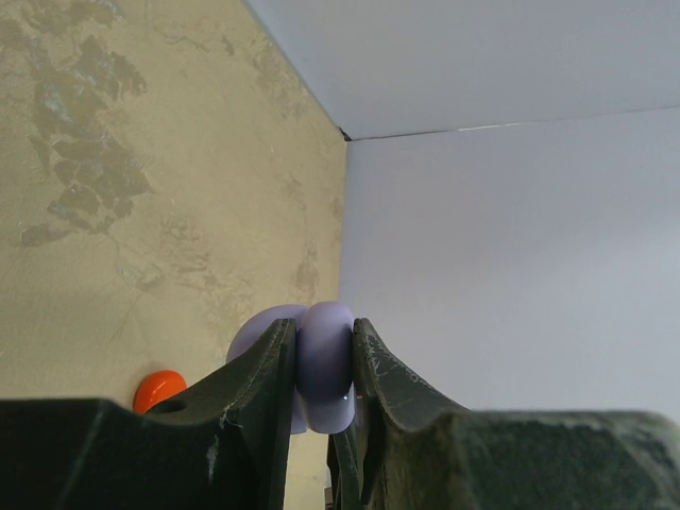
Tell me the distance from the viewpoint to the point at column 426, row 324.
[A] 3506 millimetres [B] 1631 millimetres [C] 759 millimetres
[C]
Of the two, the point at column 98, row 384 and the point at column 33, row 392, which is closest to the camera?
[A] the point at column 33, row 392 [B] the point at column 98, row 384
[A]
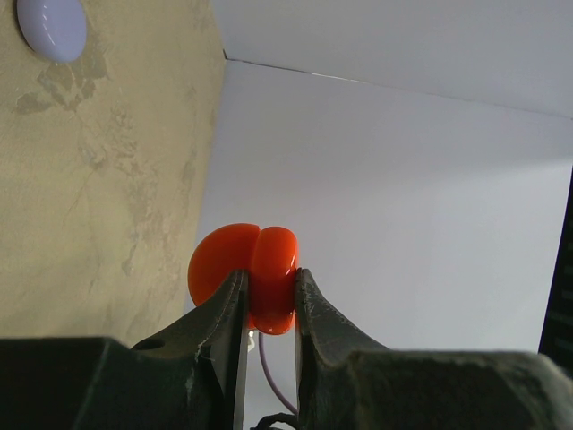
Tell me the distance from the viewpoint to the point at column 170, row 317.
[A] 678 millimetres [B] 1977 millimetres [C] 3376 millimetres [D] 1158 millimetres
[A]
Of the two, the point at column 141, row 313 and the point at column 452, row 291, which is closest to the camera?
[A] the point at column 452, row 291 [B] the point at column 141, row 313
[B]
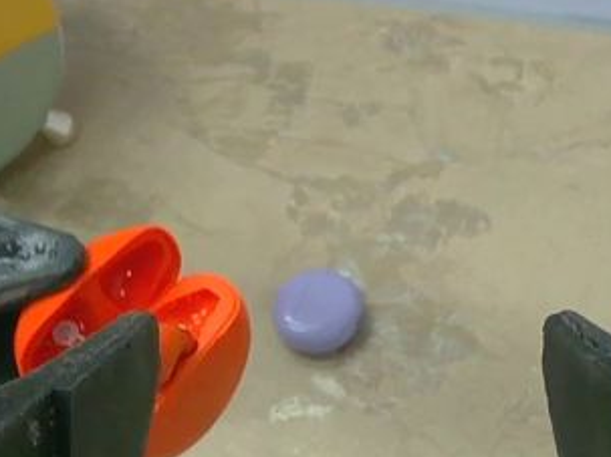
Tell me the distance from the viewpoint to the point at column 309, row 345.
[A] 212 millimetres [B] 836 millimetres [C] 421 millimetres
[C]
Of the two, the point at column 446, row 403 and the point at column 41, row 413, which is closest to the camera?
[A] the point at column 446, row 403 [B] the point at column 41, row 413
[B]
